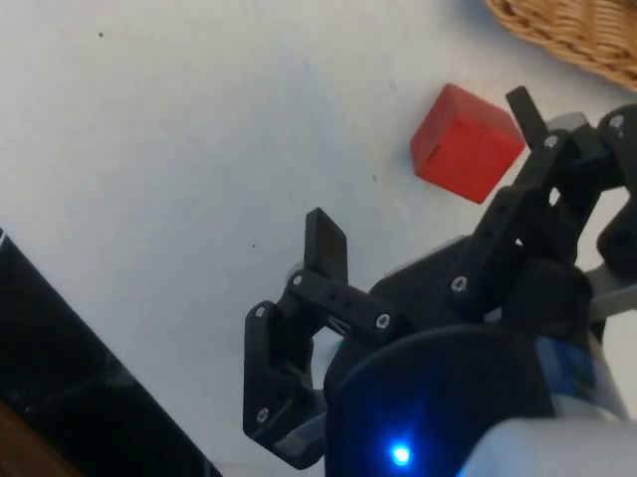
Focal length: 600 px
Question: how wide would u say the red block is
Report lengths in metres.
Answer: 0.065

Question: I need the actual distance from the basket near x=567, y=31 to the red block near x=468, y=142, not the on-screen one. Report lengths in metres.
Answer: 0.079

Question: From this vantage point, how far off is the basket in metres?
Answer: 0.323

